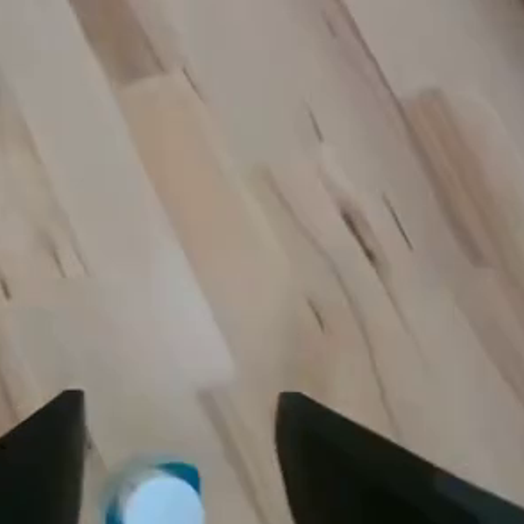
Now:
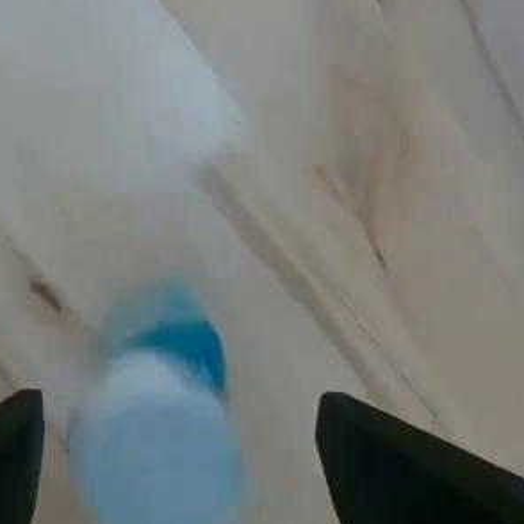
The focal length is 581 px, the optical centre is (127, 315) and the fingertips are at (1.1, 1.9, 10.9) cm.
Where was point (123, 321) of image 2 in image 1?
[132, 470]
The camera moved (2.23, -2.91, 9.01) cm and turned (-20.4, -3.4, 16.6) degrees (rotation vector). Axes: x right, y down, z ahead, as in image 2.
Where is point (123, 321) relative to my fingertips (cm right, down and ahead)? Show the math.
Same point in image 1: (132, 470)
Lens distortion: small
Without the rotation = (132, 470) rotated by (20.4, 3.4, -16.6) degrees = (179, 250)
Parallax in y = 250 − 321 = -71 px
Pixels from centre = 250 − 315 = -65 px
Depth = (focal length × move down − pixels from centre × move ahead) / parallax = (581 × (-2.91) − (-65) × 9.01) / (-71) = (-1690.71 − (-585.65)) / (-71) = -1105.06 / (-71) = 15.6 cm
Right of the camera = (x − centre x) × depth / focal length = (123 − 127) × 15.6 / 581 = -0.1 cm
Down from the camera = (y − centre y) × depth / focal length = (321 − 315) × 15.6 / 581 = 0.2 cm
Offset = (right, down, depth) − fingertips = (-0.1, 0.2, 15.6) − (1.1, 1.9, 10.9) = (-1.2, -1.7, 4.7) cm
Is that point where the fingertips would close? no
